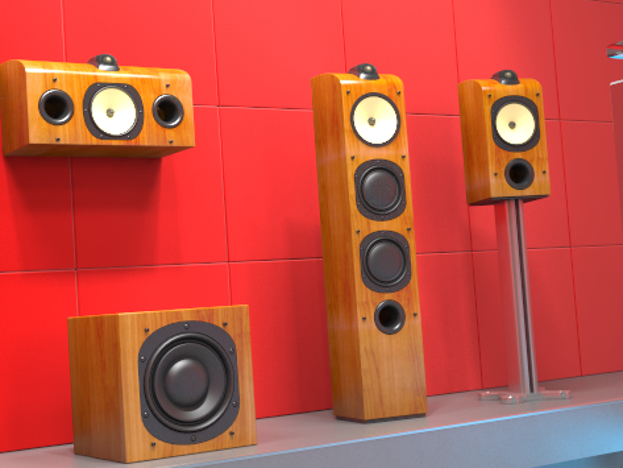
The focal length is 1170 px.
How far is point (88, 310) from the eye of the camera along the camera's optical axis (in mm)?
3455

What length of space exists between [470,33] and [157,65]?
4.26ft

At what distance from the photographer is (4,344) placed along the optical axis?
3318 mm

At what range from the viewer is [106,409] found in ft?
9.60

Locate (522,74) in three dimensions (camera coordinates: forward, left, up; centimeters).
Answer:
(446, -81, 61)

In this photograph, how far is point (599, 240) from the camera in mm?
4597

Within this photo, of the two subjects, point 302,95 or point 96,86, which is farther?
point 302,95

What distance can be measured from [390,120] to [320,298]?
2.41ft

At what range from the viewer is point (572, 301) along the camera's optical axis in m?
4.49

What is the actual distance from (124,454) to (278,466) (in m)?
0.37

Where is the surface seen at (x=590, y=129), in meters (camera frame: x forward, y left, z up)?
(4.63, -1.12, 0.42)

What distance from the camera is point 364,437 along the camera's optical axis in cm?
299

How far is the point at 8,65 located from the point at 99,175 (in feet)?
1.39

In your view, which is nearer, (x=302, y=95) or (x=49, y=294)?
(x=49, y=294)

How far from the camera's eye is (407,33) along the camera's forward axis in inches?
164

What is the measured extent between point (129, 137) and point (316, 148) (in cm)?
59

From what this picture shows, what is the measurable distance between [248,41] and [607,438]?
5.53ft

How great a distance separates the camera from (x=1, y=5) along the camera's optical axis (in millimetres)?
3396

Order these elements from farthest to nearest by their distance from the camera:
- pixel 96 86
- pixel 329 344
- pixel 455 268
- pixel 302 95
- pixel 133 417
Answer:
pixel 455 268, pixel 302 95, pixel 329 344, pixel 96 86, pixel 133 417

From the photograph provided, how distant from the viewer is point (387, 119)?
3.44 m

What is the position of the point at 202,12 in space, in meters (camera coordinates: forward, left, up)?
(3.74, 0.35, 0.71)

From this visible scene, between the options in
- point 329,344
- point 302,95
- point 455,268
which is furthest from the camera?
point 455,268

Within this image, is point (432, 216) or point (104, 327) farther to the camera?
point (432, 216)
